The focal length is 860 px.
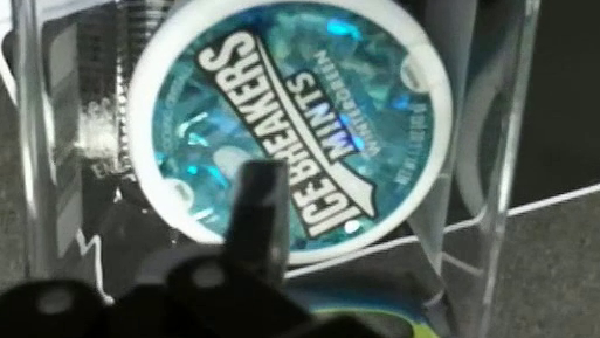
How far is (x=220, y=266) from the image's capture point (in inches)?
4.68

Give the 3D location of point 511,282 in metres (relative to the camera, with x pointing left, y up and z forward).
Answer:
(-0.076, -0.041, 0.307)

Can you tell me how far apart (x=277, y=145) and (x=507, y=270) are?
0.446 ft

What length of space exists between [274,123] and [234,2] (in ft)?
0.097

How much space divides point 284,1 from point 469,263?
0.147 meters

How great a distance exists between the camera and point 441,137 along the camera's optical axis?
20.2 cm

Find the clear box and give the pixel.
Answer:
(515, 83)

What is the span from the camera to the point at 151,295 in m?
0.121

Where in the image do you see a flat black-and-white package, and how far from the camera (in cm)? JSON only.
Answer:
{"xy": [599, 30], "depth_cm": 26.4}

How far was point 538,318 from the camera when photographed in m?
0.313

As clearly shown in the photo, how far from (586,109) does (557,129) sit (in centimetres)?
1.1

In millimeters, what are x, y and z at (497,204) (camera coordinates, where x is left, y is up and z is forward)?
(-67, -12, 289)

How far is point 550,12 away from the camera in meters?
0.261

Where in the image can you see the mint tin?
[295, 111]

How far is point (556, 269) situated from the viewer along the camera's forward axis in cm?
30.5

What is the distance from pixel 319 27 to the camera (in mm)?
191

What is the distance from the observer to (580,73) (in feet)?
0.886
